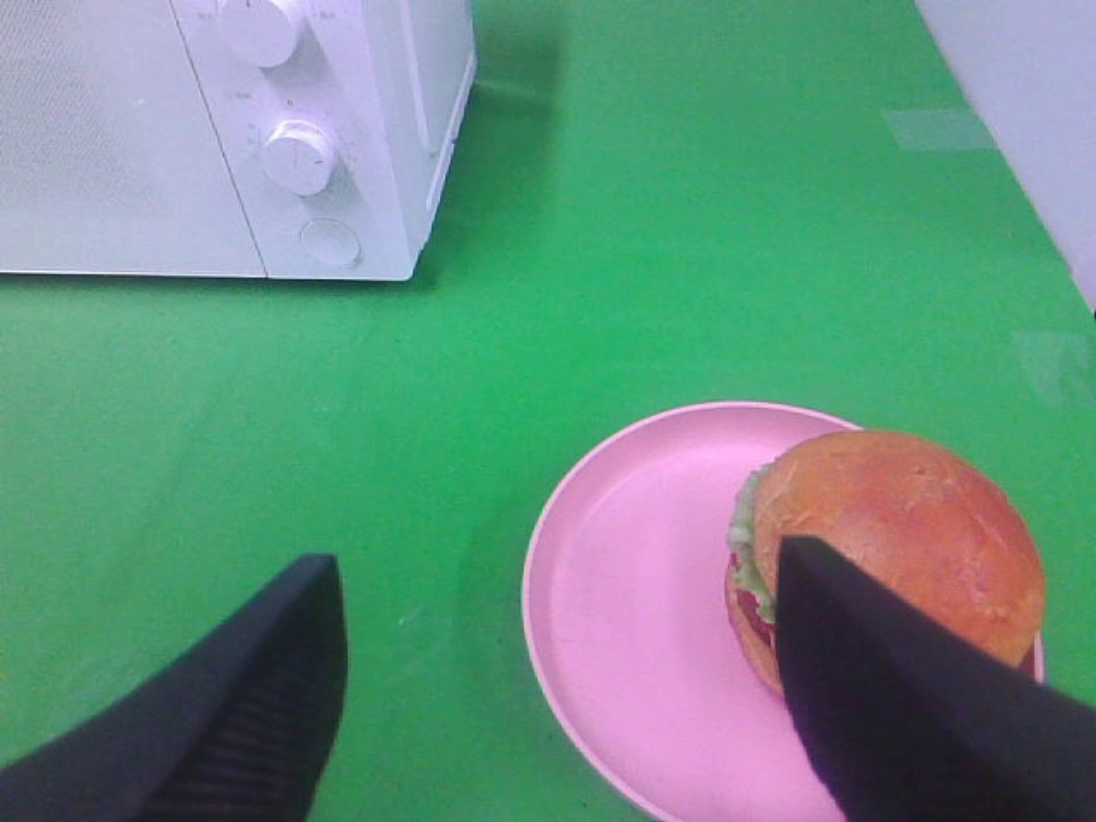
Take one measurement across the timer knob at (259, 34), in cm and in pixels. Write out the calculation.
Actual span: about 3.9 cm
Edge pixels: (221, 34), (302, 34)
Span in the image = 302 - 221 = 81 px
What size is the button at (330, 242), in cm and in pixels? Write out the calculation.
Actual span: about 3.4 cm
Edge pixels: (302, 242), (358, 242)
Span in the image = 358 - 302 = 56 px
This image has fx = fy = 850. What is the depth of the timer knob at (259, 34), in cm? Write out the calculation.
Distance = focal length * actual span / span in the image = 850 * 3.9 / 81 = 40.9 cm
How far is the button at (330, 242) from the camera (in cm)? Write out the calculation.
Distance = focal length * actual span / span in the image = 850 * 3.4 / 56 = 51.6 cm
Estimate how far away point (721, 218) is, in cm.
59.9
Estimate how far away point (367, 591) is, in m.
0.407
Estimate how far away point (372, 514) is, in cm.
43.5
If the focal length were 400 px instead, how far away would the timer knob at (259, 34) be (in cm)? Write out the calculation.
Distance = focal length * actual span / span in the image = 400 * 3.9 / 81 = 19.3 cm
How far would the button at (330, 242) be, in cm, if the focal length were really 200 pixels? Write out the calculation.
Distance = focal length * actual span / span in the image = 200 * 3.4 / 56 = 12.1 cm
